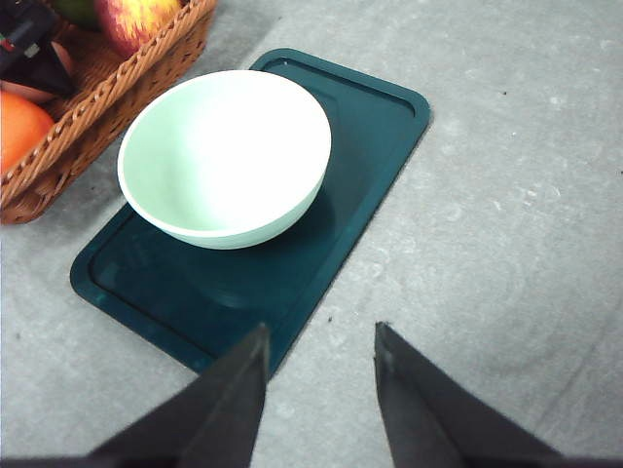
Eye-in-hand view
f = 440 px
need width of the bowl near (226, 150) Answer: It's about 12.9 centimetres across.
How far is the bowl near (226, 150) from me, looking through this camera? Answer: Roughly 32.6 centimetres from the viewpoint.
